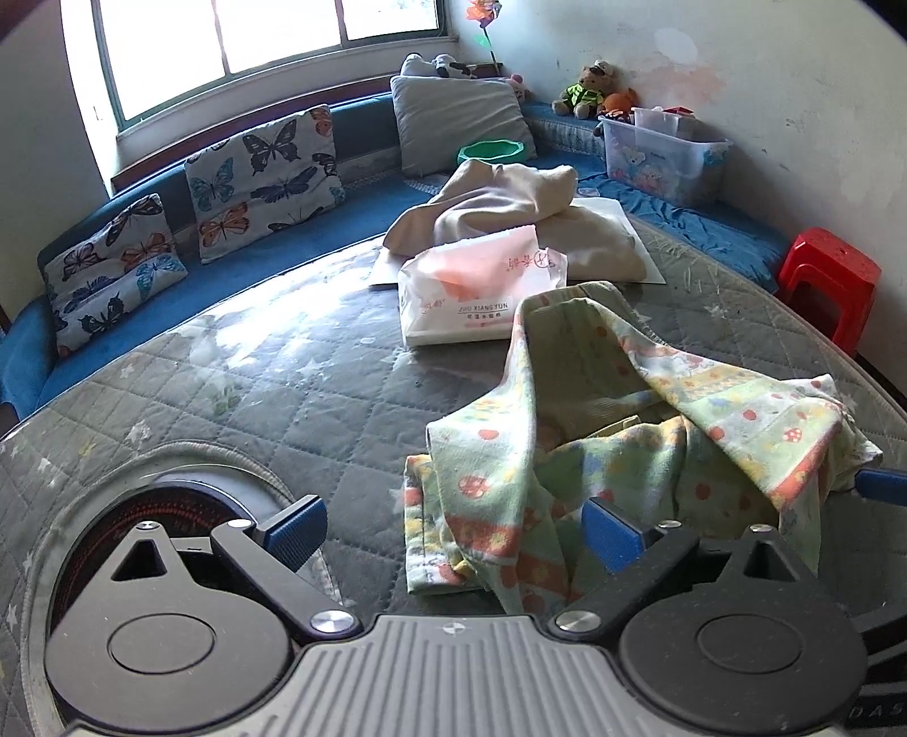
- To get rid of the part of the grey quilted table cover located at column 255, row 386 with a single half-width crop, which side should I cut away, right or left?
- left
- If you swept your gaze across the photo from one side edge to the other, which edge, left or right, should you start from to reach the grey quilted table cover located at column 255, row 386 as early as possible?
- left
